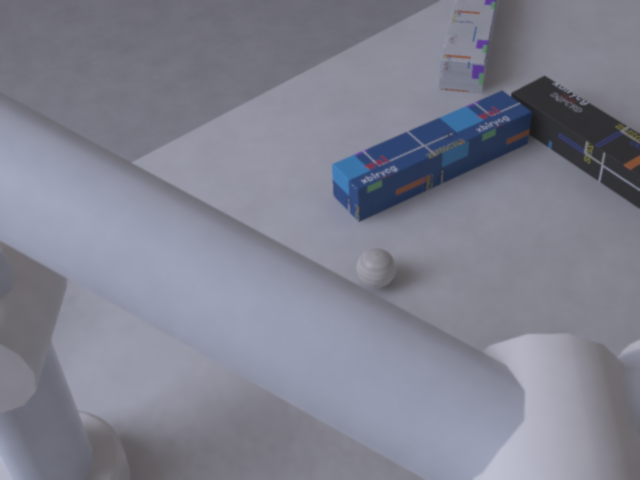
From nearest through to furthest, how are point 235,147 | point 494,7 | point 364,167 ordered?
point 364,167 < point 235,147 < point 494,7

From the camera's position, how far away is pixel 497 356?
387 mm

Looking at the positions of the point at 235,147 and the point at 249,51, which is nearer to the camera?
the point at 235,147

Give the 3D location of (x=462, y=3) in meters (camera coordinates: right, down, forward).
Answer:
(0.158, -0.262, 1.061)

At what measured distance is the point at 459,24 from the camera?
103.1 cm

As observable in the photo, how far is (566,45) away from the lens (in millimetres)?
1061

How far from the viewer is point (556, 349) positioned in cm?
38.0

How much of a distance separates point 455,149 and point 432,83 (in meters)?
0.160

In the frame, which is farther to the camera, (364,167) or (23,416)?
(364,167)

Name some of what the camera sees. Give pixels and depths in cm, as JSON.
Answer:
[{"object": "box", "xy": [430, 155], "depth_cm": 87.4}]

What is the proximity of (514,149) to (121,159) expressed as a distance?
601 mm

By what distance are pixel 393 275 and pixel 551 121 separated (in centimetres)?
24.1

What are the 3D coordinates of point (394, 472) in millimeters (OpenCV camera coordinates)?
(53, 166, 686)

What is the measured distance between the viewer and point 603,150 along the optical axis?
0.874 metres

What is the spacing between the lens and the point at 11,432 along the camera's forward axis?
0.589m

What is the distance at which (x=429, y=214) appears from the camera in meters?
0.877

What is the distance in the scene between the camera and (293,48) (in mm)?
2322

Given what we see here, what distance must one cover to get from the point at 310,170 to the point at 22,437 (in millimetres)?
423
